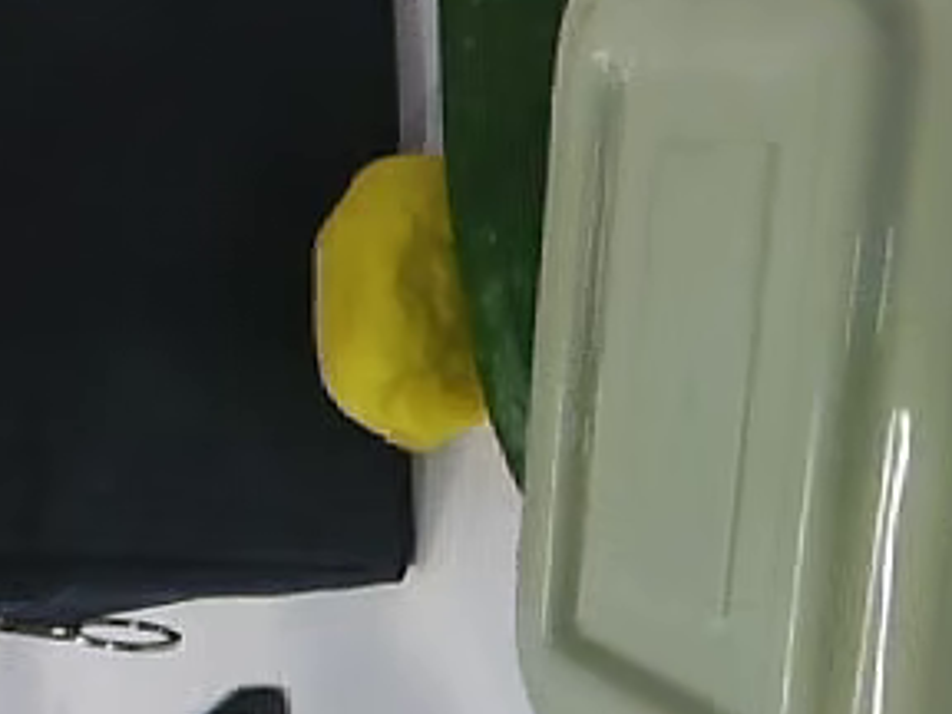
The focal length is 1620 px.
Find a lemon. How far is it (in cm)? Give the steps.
Pixel: (395, 322)
Endpoints: (365, 169), (413, 452)
Span in pixels = √((413 - 365)² + (452 - 169)²) = 287 px
True span ≈ 6.7 cm
Depth = focal length · true span / span in pixels = 1620 · 6.7 / 287 = 37.8 cm
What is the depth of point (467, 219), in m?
0.34
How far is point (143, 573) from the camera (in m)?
0.41
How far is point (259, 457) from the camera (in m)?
0.41
